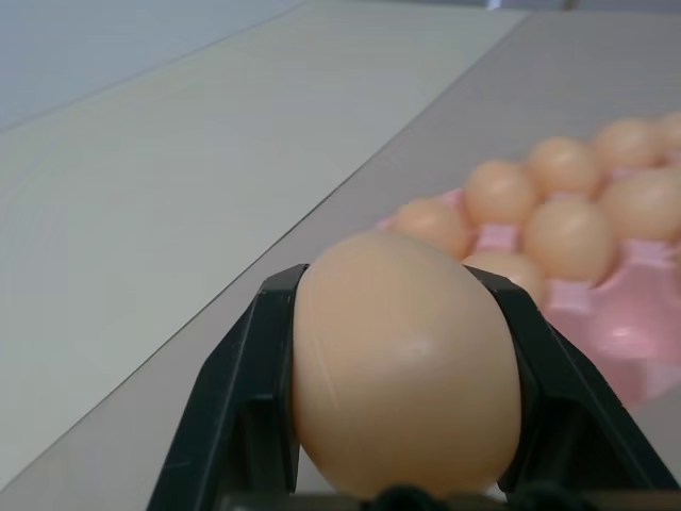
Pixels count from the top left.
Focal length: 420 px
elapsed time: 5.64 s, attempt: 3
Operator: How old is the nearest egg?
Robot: Can't tell from the photo.
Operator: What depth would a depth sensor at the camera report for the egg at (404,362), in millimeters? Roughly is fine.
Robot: 60
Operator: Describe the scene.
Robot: A dark gripper holds a pale tan egg close to the camera. Behind it, more eggs sit in a pink tray on a grey surface, with at least one empty spot in the tray. A plain pale area fills the left side of the view.
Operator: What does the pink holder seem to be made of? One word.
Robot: Plastic
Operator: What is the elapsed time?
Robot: 5.64 s
